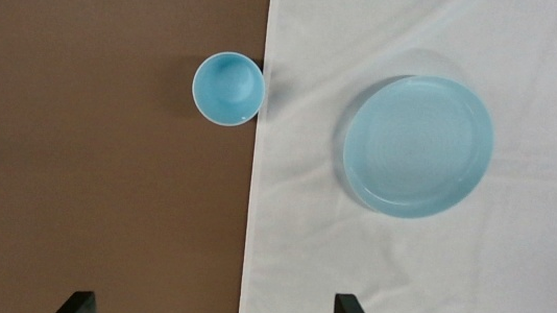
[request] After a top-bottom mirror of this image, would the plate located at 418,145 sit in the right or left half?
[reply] Right.
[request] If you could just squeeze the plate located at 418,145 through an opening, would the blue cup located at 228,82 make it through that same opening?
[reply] Yes.
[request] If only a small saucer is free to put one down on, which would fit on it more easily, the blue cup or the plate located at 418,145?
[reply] The blue cup.
